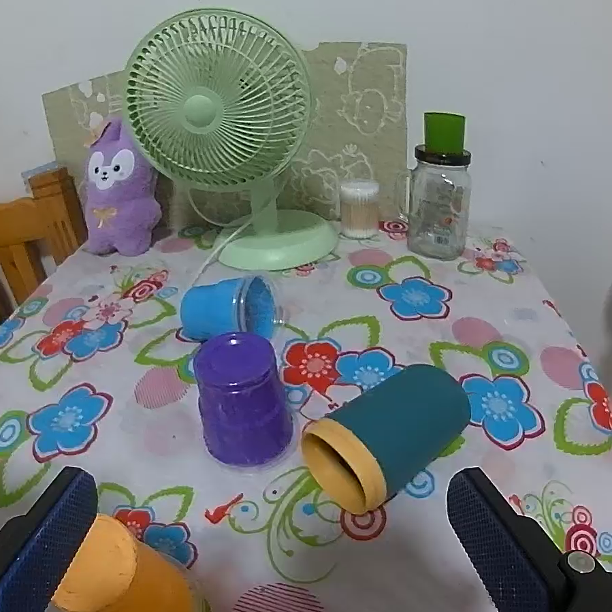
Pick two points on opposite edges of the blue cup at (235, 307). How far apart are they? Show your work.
Actual size ~ 9.3 cm
Edges: (180, 311), (274, 305)
Size in the image = sqrt((274 - 180)**2 + (311 - 305)**2) = 94 px
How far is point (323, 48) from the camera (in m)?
0.48
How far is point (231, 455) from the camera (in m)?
0.29
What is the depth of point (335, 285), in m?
0.48
